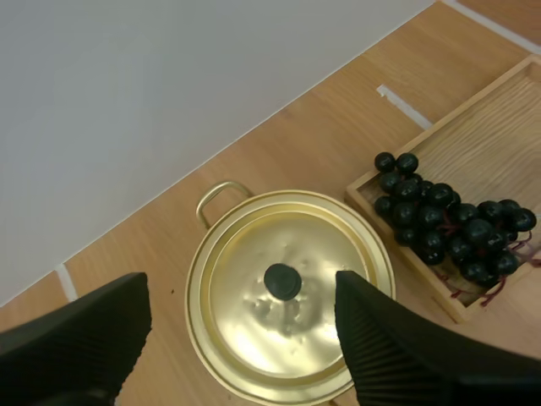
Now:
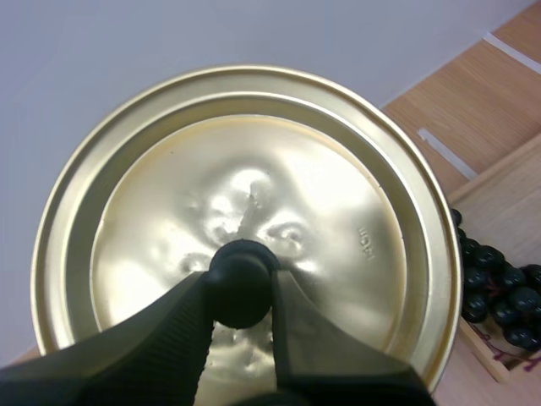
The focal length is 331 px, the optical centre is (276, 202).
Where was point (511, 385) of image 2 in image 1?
[469, 322]
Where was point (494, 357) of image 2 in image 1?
[452, 295]
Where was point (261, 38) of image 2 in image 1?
out of view
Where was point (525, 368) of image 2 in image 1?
[481, 303]
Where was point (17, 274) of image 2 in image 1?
out of view
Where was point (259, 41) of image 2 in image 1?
out of view
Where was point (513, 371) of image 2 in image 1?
[470, 308]
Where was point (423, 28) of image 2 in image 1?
out of view
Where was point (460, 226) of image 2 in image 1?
[416, 171]
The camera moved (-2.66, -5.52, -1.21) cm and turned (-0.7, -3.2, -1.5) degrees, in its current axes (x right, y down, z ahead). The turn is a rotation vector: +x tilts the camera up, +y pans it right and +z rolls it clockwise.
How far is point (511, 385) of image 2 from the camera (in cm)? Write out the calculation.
Same point in image 1: (469, 322)
Lens distortion: small
Without the rotation = (469, 322) rotated by (0.7, 3.2, 1.5) degrees = (490, 327)
Disparity in y = 327 - 385 = -58 px
Pixels from centre = 327 - 202 = 125 px
Depth = (focal length × move down - pixels from centre × move ahead) / disparity = (331 × (-5.52) - 125 × (-1.21)) / (-58) = (-1827.12 - (-151.25)) / (-58) = -1675.87 / (-58) = 28.9 cm
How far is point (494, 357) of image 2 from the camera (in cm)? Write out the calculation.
Same point in image 1: (452, 295)
Lens distortion: small
Without the rotation = (452, 295) rotated by (0.7, 3.2, 1.5) degrees = (473, 298)
Disparity in y = 298 - 357 = -59 px
Pixels from centre = 298 - 202 = 96 px
Depth = (focal length × move down - pixels from centre × move ahead) / disparity = (331 × (-5.52) - 96 × (-1.21)) / (-59) = (-1827.12 - (-116.16)) / (-59) = -1710.96 / (-59) = 29.0 cm
